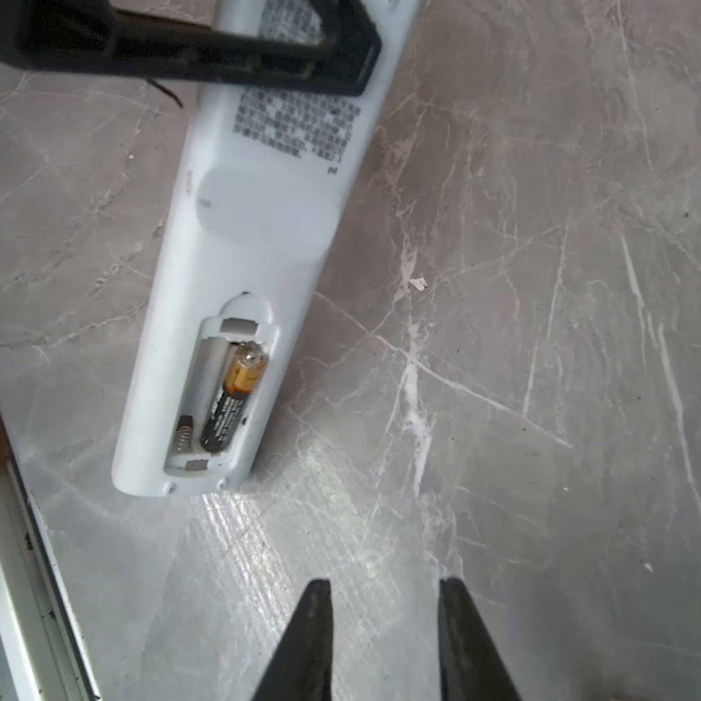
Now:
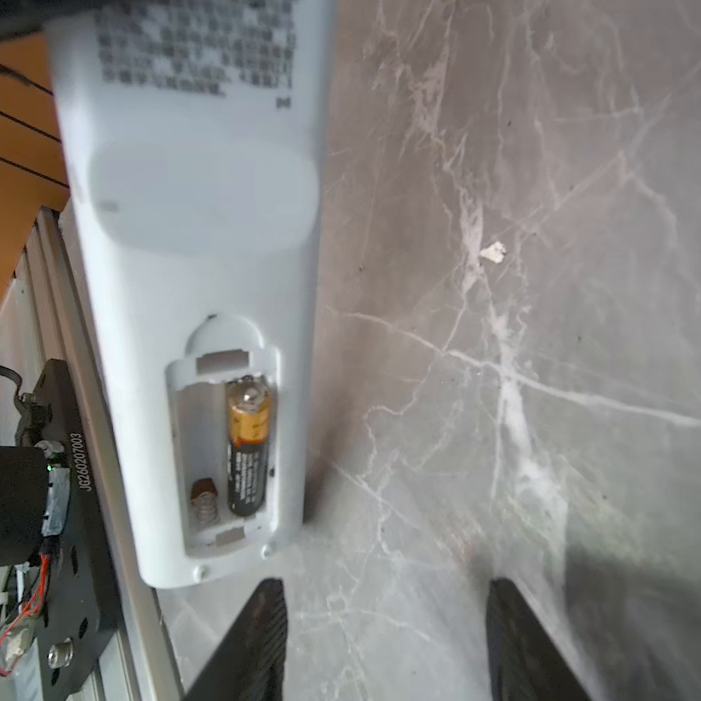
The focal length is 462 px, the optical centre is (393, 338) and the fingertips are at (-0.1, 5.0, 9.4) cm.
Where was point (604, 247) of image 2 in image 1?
[482, 305]
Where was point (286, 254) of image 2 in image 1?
[304, 264]
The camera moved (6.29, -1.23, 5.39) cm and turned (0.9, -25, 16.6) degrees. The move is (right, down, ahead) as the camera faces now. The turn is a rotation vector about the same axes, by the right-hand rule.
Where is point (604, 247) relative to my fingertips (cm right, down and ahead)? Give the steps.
In image 1: (482, 305)
Lens distortion: small
With the camera's turn undone = (482, 305) rotated by (-0.9, 25, -16.6) degrees = (707, 244)
Parallax in x = 707 - 604 = 103 px
Pixels from centre = 707 - 393 = 314 px
Depth = (focal length * move right - pixels from centre * move ahead) / parallax = (462 * 6.29 - 314 * 5.39) / 103 = (2905.98 - 1692.46) / 103 = 1213.52 / 103 = 11.8 cm
Right of the camera = (x - centre x) * depth / focal length = (604 - 393) * 11.8 / 462 = 5.4 cm
Down from the camera = (y - centre y) * depth / focal length = (247 - 338) * 11.8 / 462 = -2.3 cm
Offset = (right, down, depth) - fingertips = (5.4, -2.3, 11.8) - (-0.1, 5.0, 9.4) = (5.5, -7.3, 2.4) cm
Between the fingers? no
